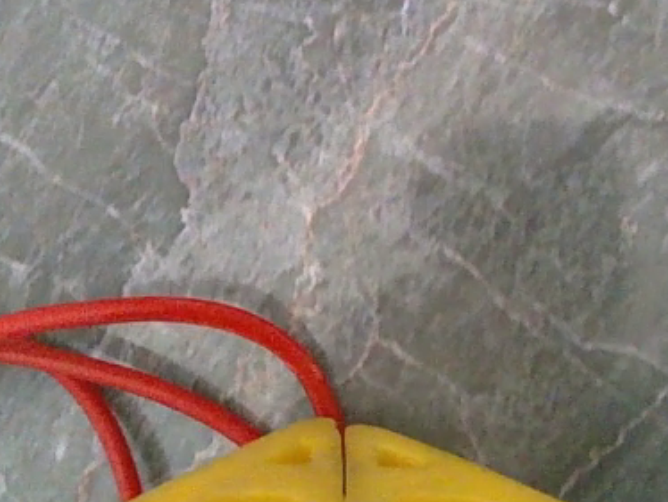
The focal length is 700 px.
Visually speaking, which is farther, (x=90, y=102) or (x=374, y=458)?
(x=90, y=102)

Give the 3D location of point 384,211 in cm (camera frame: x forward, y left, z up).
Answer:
(9.5, -0.7, 0.5)

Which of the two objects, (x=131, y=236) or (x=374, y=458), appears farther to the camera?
(x=131, y=236)

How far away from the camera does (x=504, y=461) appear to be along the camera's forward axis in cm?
9.3

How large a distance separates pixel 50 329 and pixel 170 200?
25 mm

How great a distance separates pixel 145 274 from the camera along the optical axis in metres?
0.103

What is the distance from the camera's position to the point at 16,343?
0.345ft

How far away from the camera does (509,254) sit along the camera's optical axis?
3.59 inches

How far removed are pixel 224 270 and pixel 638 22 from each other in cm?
6.5

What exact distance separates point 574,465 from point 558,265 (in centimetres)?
2.6

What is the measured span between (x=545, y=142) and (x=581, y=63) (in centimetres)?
1.1

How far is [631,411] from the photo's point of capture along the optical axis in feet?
0.292

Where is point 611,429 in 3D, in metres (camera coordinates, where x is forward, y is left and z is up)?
(0.090, -0.035, -0.023)

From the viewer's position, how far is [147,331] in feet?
0.341

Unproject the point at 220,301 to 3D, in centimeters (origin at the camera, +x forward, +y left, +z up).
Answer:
(10.1, 1.6, -0.7)

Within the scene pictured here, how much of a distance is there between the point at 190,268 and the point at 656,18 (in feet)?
0.234

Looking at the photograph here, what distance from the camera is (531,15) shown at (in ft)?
0.290

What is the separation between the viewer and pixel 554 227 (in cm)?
9.0

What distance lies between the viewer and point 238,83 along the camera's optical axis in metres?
0.098
